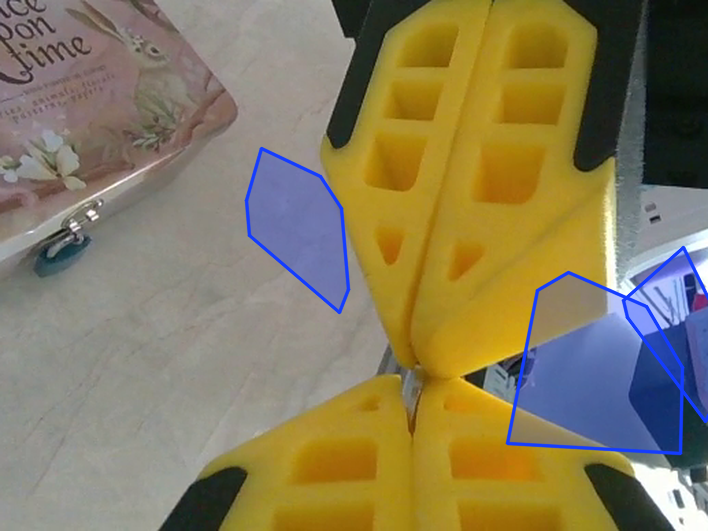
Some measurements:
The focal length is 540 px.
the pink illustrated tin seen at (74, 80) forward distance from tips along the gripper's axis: 205 mm
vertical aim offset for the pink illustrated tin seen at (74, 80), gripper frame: up: 10 mm
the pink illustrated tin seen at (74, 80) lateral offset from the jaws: left: 171 mm
